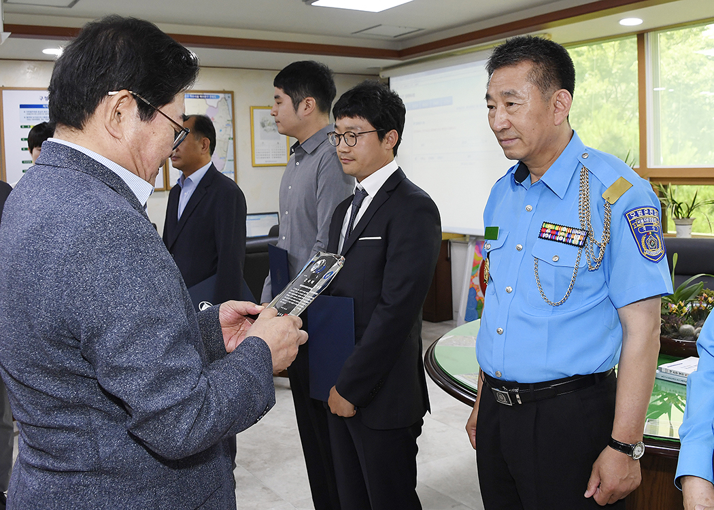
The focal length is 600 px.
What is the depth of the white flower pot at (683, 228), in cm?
477.3
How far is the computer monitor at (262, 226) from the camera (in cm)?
695.7
